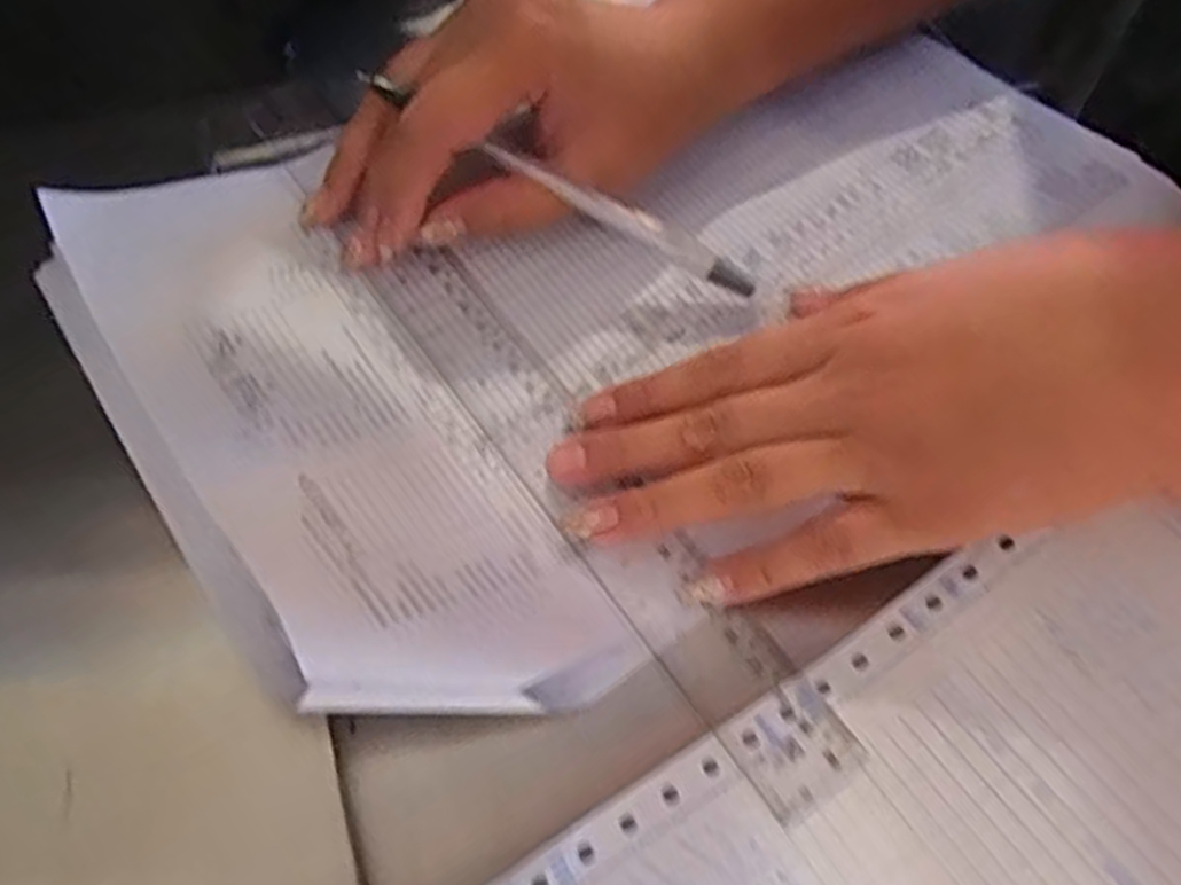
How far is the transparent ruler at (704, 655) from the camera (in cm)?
28.9
